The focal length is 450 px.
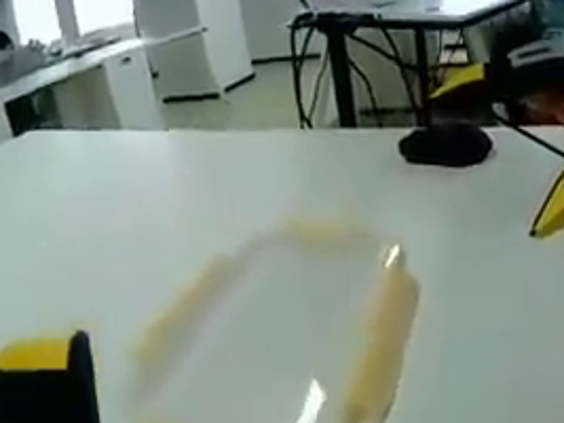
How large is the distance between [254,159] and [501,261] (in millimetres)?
347

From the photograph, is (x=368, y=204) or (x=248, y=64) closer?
(x=368, y=204)

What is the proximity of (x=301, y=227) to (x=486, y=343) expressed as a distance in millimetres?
193

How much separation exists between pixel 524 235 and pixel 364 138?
0.279m

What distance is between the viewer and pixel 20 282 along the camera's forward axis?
1.315 ft

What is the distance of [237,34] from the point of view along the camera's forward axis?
4.240 metres

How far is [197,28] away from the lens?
3636mm

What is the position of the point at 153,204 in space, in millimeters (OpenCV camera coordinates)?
(-151, -5, 509)

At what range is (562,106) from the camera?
0.287 meters

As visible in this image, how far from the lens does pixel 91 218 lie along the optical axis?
50.4 centimetres

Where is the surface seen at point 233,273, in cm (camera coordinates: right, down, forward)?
(-3.9, 5.0, 35.2)

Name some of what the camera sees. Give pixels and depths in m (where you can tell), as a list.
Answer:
- clear storage box (275,354)
- white table (85,237): 0.463 m

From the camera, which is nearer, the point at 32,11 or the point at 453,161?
the point at 453,161

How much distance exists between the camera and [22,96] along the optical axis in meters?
2.205

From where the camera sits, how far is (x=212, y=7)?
386.8cm

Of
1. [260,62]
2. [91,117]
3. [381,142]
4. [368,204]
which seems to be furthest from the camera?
[260,62]

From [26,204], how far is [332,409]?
1.816 feet

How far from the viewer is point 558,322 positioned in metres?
0.230
